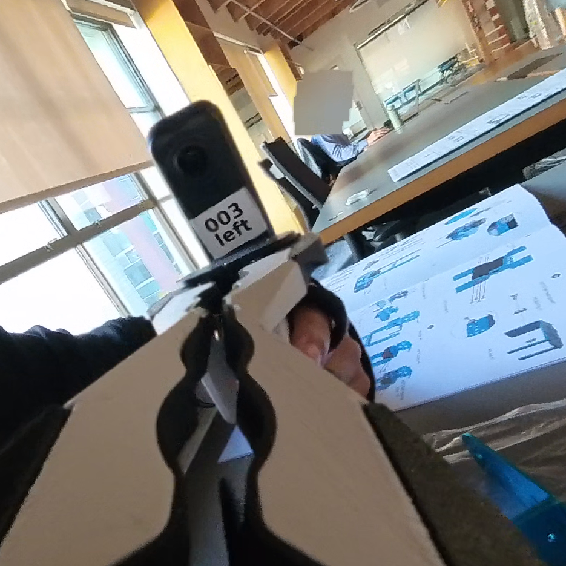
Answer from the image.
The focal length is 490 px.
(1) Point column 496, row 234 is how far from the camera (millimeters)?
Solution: 501 millimeters from the camera.
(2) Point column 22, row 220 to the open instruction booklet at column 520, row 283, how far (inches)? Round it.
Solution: I'd say 107 inches.
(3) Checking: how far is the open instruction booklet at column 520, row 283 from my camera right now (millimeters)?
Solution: Maybe 400 millimeters.
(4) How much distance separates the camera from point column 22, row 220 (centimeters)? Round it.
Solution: Roughly 257 centimeters from the viewpoint.
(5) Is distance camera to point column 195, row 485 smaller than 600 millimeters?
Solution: yes
